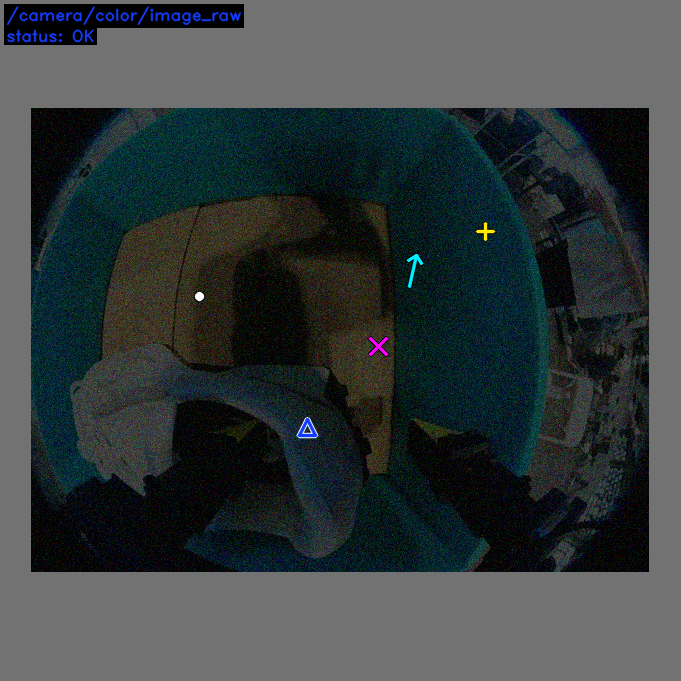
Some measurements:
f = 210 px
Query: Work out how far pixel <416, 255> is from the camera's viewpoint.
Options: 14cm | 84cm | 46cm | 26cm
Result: 14cm
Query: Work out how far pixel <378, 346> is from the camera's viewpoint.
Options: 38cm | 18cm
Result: 18cm
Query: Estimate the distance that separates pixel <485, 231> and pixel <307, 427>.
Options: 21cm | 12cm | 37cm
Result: 12cm
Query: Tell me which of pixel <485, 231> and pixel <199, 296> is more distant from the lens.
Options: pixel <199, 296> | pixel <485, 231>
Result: pixel <199, 296>
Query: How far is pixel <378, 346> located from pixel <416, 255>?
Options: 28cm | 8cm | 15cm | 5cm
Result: 8cm
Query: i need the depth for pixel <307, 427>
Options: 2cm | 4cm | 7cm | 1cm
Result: 7cm
